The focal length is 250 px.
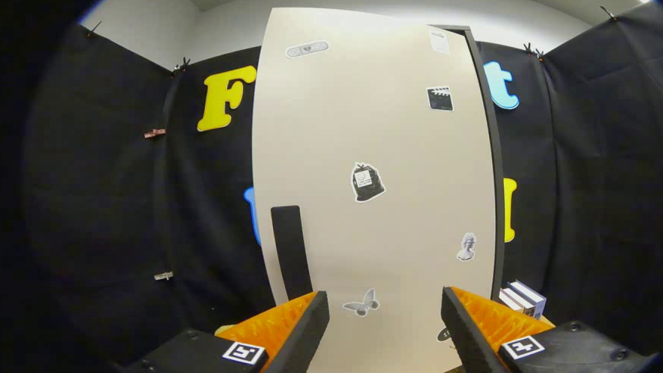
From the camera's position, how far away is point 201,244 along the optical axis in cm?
83.8

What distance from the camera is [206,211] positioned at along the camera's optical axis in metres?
0.844

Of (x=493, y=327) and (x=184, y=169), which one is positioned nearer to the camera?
(x=493, y=327)

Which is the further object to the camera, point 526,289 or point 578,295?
point 578,295

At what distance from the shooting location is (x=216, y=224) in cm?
84.0

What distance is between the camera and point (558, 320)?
0.597 meters

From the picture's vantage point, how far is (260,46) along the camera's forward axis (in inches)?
33.22

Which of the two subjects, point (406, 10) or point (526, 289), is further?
point (406, 10)

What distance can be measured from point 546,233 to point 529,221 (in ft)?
0.415

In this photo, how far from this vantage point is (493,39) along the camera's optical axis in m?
0.781

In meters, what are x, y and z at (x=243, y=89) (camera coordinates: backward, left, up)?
(-0.845, 0.357, 0.416)

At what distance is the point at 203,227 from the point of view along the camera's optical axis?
840 mm

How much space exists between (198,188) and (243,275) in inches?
15.90

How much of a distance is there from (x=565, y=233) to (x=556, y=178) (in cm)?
28.6

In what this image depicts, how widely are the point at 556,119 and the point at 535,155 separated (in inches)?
9.61

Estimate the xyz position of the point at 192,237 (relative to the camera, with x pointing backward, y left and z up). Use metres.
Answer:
(-0.840, 0.554, -0.217)

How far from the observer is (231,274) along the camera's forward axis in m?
0.829

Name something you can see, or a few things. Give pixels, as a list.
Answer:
- dark upright handle (291, 249)
